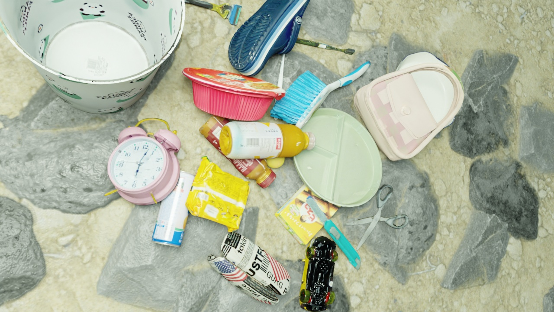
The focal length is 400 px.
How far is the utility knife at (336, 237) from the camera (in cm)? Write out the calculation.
Opposite edges: (307, 196), (360, 266)
Real size parallel to the image plane ≈ 18.4 cm
Size in pixels = √((360 − 307)² + (266 − 196)²) = 88 px
Distance from the camera = focal length × real size ÷ size in pixels = 400 × 18.4 ÷ 88 = 83.6 cm
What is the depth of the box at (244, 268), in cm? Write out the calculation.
Opposite edges: (220, 245), (285, 294)
Real size parallel to the image plane ≈ 15.4 cm
Size in pixels = √((285 − 220)² + (294 − 245)²) = 81 px
Distance from the camera = focal length × real size ÷ size in pixels = 400 × 15.4 ÷ 81 = 76.0 cm
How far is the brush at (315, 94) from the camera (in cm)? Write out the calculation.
Opposite edges: (294, 125), (368, 61)
Real size parallel to the image plane ≈ 21.8 cm
Size in pixels = √((368 − 294)² + (125 − 61)²) = 98 px
Distance from the camera = focal length × real size ÷ size in pixels = 400 × 21.8 ÷ 98 = 89.0 cm
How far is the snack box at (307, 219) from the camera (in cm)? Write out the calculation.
Opposite edges: (333, 205), (298, 243)
Real size parallel to the image plane ≈ 11.0 cm
Size in pixels = √((333 − 298)² + (243 − 205)²) = 52 px
Distance from the camera = focal length × real size ÷ size in pixels = 400 × 11.0 ÷ 52 = 84.6 cm
